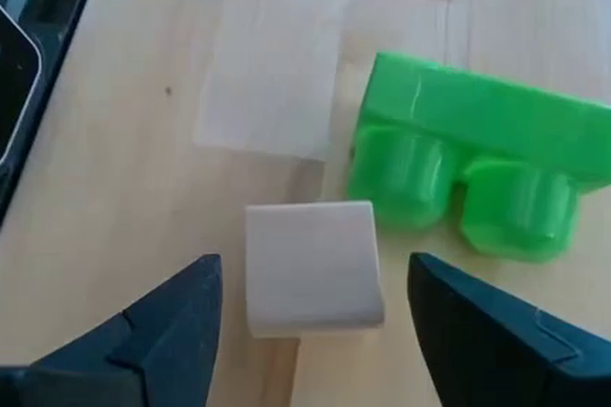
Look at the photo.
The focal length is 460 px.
<question>State the gripper-frame displacement from the fingertips to the green block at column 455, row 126. I need it in mm. Spell it out.</question>
<answer>right by thirty-four millimetres, then up by thirty-one millimetres, then forward by eighteen millimetres</answer>
